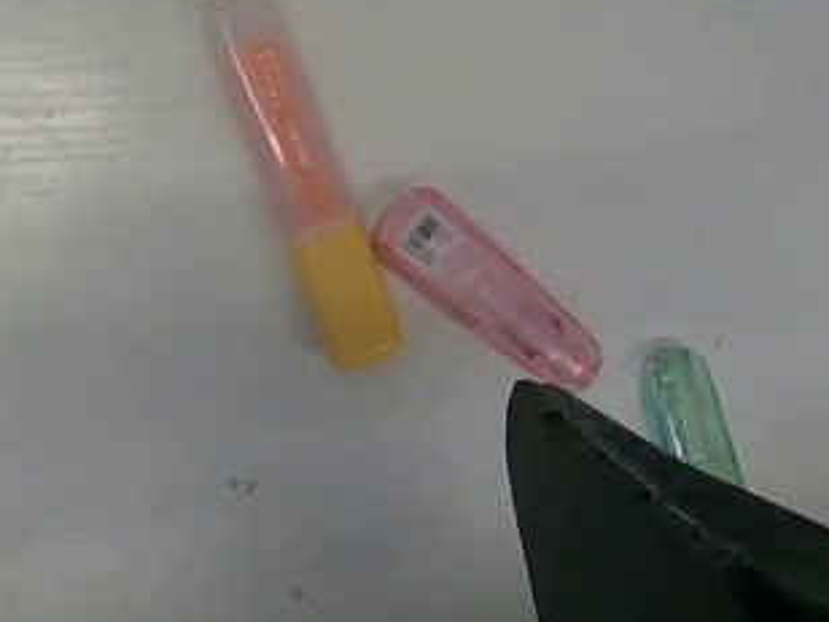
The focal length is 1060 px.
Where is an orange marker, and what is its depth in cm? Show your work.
Pixel: (340, 275)
Edges: (267, 190), (337, 163)
Size in pixels = √((337 - 267)² + (190 - 163)²) = 75 px
Physical size ≈ 2.2 cm
Depth = focal length · physical size / size in pixels = 1060 · 2.2 / 75 = 31.1 cm
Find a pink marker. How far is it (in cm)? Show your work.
Pixel: (429, 243)
Edges: (463, 328), (515, 263)
Size in pixels = √((515 - 463)² + (328 - 263)²) = 83 px
Physical size ≈ 2.6 cm
Depth = focal length · physical size / size in pixels = 1060 · 2.6 / 83 = 33.2 cm
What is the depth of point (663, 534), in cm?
9.1
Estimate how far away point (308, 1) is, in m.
0.319
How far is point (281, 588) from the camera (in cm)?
33.3
